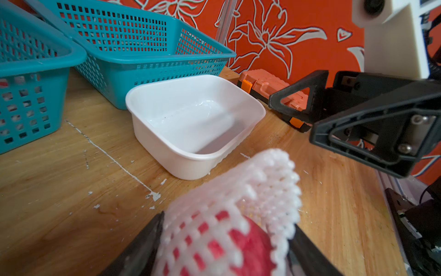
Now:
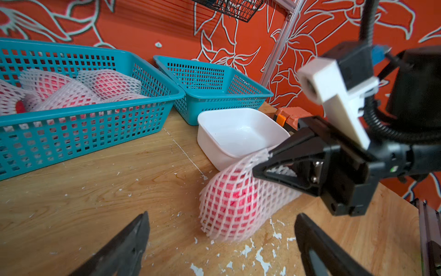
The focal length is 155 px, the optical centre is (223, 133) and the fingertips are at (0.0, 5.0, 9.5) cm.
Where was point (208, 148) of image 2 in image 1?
[152, 146]
